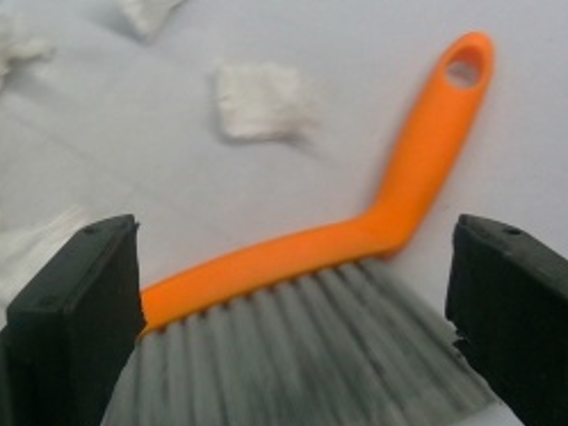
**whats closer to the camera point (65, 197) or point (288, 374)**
Point (288, 374).

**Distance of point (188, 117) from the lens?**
21.9 cm.

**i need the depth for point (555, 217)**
20.3 cm.

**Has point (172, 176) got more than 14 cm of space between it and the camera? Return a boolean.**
True

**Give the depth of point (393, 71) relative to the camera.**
23.0 cm.

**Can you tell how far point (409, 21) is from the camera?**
24.3 cm.

